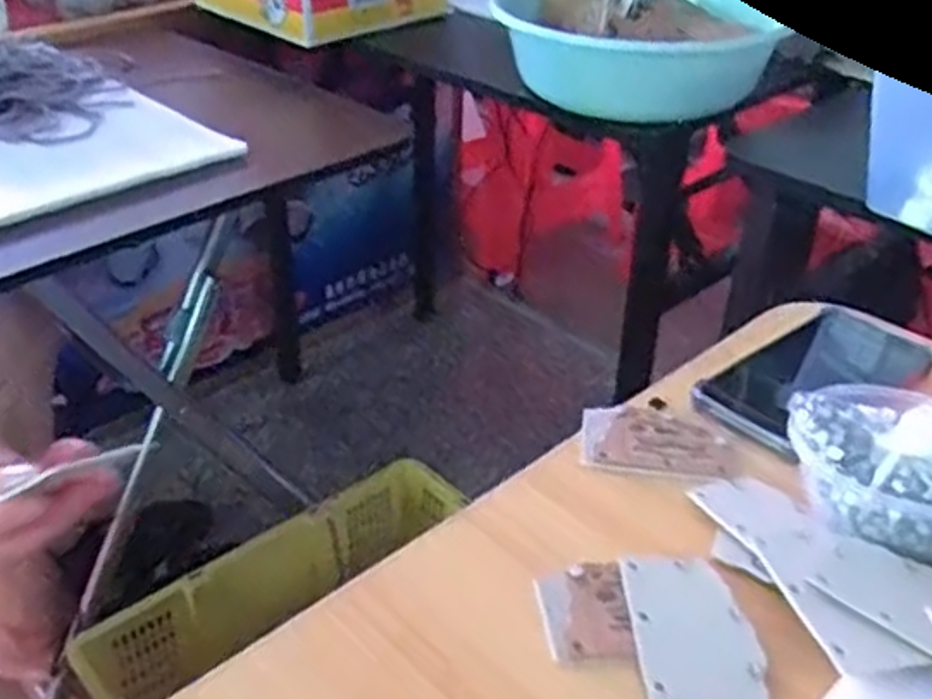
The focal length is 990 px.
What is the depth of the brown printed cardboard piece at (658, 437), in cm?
58.1
